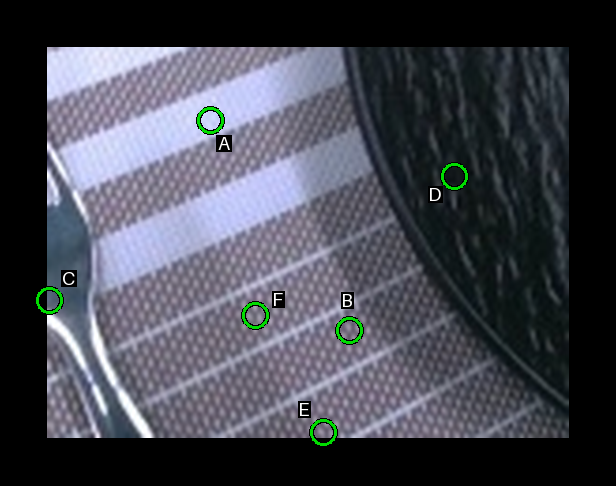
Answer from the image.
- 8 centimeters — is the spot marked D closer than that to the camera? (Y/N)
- N.
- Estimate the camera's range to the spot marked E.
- 17.9 centimeters.
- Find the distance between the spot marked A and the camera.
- 18.8 centimeters.
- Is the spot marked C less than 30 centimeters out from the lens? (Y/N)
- Y.
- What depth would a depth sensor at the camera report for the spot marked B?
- 18.4 centimeters.
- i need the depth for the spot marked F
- 18.1 centimeters.
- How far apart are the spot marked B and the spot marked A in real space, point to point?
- 5.7 centimeters.
